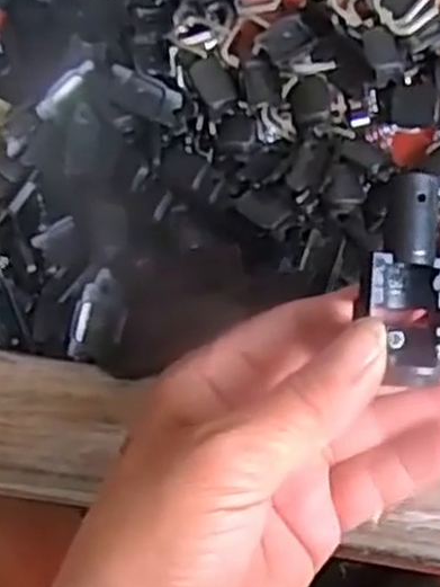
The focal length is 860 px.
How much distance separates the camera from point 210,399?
22.2 cm

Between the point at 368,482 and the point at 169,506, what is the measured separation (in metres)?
0.069

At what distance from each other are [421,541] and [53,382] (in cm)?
12.5

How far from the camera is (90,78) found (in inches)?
11.70

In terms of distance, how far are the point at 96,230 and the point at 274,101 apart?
73mm

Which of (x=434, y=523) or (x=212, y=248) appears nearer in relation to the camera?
(x=434, y=523)

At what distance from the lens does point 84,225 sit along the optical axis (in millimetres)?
289

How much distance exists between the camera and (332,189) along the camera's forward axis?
0.284 m

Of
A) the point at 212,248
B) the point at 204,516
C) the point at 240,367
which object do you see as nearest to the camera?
the point at 204,516

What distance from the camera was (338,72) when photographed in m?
0.302

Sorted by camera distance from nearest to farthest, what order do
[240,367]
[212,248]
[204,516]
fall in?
1. [204,516]
2. [240,367]
3. [212,248]

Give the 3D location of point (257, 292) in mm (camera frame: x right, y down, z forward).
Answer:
(12, 0, 279)

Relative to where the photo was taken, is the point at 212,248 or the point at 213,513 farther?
the point at 212,248

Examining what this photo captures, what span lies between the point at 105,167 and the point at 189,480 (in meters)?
0.134

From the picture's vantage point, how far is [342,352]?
0.206m

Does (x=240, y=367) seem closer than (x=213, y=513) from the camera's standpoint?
No

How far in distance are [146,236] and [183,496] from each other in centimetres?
11.6

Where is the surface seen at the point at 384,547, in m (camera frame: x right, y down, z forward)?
(0.049, 0.075, 0.247)

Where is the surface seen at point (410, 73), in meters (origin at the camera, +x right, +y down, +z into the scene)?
(0.065, -0.073, 0.302)

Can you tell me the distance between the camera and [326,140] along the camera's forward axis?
0.958 feet

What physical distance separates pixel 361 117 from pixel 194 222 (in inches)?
2.56

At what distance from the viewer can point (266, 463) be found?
0.643 feet

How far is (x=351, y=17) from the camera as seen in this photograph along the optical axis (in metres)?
0.310
